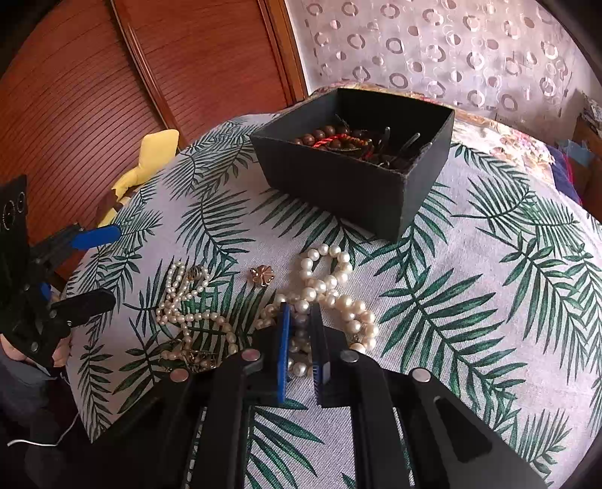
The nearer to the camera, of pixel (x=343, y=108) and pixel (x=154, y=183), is pixel (x=343, y=108).
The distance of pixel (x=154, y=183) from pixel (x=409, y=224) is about 13.8 inches.
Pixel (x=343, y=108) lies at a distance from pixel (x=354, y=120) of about 0.7 inches.
